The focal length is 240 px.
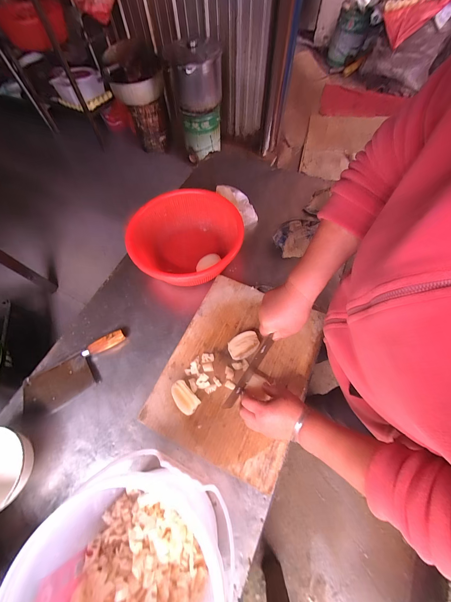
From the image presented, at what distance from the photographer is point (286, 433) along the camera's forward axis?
42.5 centimetres

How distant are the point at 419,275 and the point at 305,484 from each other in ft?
3.681

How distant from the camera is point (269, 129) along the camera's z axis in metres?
1.658

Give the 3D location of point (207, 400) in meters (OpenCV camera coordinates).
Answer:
(-0.040, 0.215, 0.526)

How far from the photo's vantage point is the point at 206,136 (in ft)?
5.082

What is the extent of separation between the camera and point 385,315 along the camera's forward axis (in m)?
0.222

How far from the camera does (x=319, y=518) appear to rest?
96.2 centimetres

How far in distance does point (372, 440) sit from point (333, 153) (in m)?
2.051

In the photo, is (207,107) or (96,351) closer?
(96,351)

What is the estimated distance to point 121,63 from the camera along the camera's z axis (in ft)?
4.475

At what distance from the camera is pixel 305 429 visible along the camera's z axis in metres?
0.401

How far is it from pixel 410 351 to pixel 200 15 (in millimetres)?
2498

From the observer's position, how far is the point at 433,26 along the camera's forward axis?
1.589 meters

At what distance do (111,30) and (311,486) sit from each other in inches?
105.68

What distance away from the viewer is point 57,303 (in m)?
1.363

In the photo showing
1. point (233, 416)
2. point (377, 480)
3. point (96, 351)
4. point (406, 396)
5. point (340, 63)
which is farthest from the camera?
point (340, 63)

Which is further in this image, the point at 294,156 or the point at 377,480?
the point at 294,156

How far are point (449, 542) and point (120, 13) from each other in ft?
8.075

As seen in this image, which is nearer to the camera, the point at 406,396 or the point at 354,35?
the point at 406,396

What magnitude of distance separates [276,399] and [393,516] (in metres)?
0.204

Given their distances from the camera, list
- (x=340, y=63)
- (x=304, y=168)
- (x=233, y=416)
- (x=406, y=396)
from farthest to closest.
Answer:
(x=340, y=63)
(x=304, y=168)
(x=233, y=416)
(x=406, y=396)

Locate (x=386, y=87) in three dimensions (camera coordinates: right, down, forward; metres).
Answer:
(1.225, -1.627, 1.844)

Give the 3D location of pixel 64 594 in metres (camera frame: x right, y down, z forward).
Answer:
(-0.223, 0.406, 0.335)
